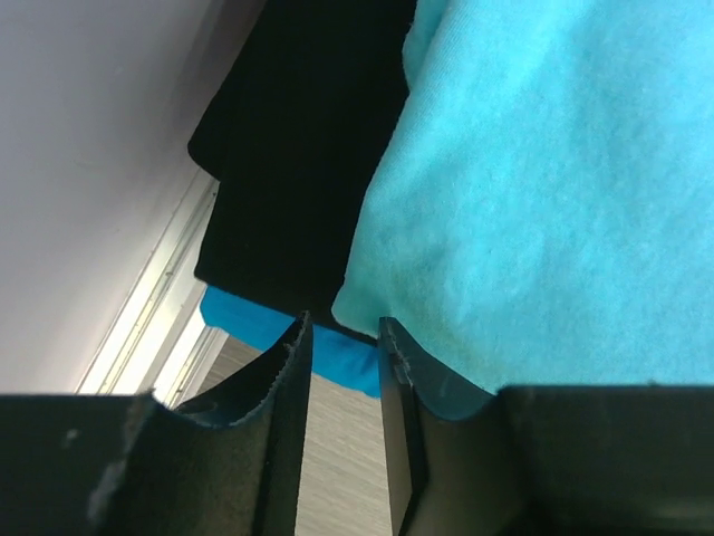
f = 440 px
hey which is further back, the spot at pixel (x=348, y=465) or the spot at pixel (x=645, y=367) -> spot at pixel (x=348, y=465)
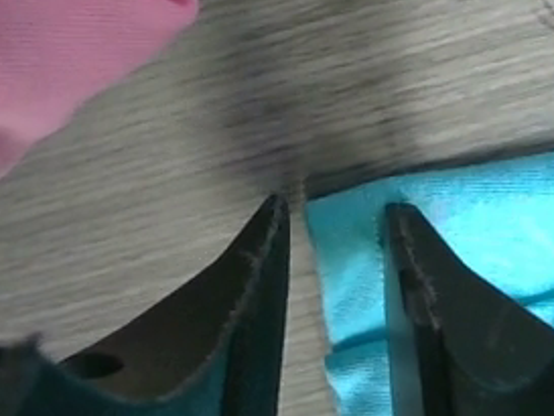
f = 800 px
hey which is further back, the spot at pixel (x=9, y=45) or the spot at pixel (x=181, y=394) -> spot at pixel (x=9, y=45)
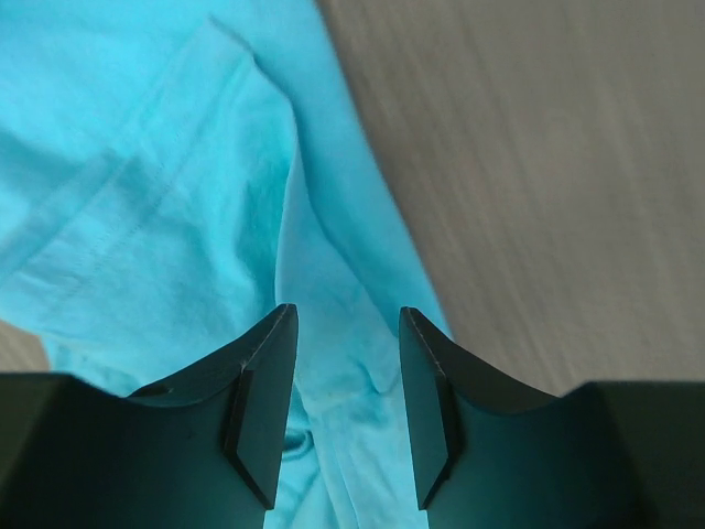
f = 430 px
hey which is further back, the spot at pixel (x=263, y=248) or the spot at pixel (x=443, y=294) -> spot at pixel (x=443, y=294)
